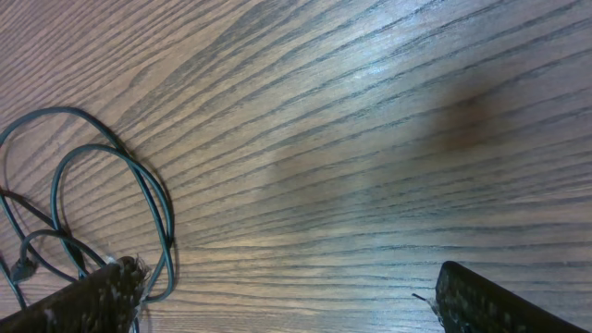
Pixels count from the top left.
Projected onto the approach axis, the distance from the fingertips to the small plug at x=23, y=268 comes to 6 in.
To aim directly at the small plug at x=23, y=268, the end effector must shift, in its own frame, down.
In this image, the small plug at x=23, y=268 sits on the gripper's left.
